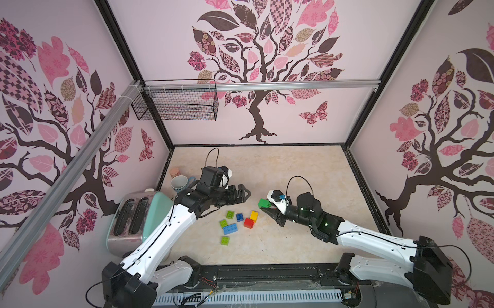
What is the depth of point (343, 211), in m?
0.941
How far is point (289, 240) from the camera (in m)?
0.857
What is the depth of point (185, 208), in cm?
49.7
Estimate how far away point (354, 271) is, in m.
0.622
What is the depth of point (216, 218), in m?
0.928
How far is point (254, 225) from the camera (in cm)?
89.2
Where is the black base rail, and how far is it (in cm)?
(213, 277), 74.8 cm
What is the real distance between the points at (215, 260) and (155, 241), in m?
0.441
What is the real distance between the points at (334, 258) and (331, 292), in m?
0.133
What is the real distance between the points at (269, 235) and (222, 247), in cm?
22.0
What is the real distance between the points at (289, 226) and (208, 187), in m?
0.503
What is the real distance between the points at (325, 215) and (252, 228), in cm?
38.1
